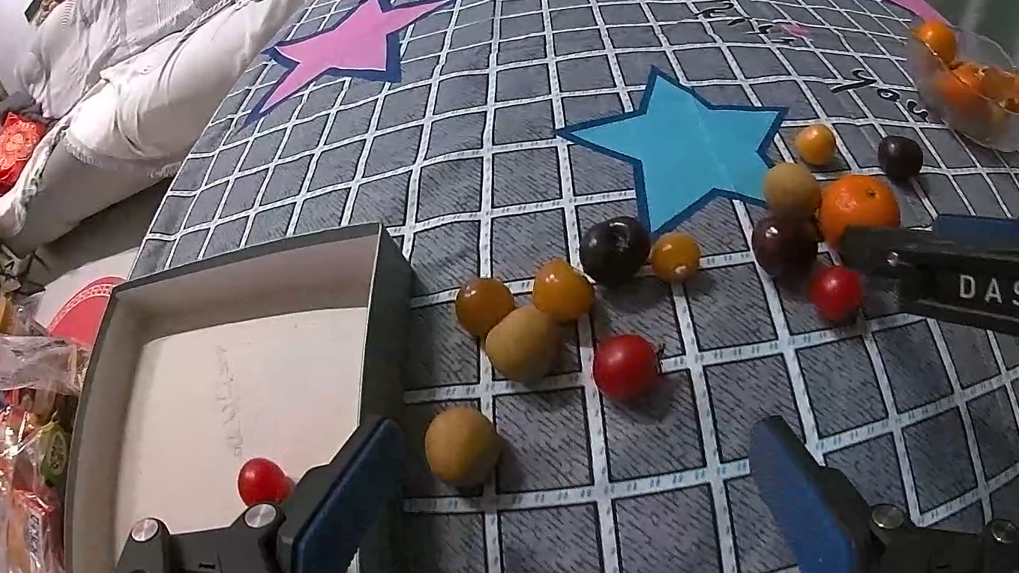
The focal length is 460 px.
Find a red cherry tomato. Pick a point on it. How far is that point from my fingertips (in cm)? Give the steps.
Where the fingertips would meet: at (573, 411), depth ~ 13.1 cm
Red cherry tomato: at (625, 361), depth ~ 15.1 cm
Ahead = object depth - fingertip depth = 15.1 - 13.1 = 2.0 cm
Right of the fingertips ~ 1.7 cm
Down from the fingertips ~ -1.1 cm
Distance = sqrt(ahead**2 + right**2 + down**2) = sqrt(2.0**2 + 1.7**2 + (-1.1)**2) = 2.8 cm
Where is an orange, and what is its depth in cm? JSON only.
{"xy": [854, 199], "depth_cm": 16.8}
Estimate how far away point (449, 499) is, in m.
0.149
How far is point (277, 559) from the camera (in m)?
0.061
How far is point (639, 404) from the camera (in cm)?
16.2
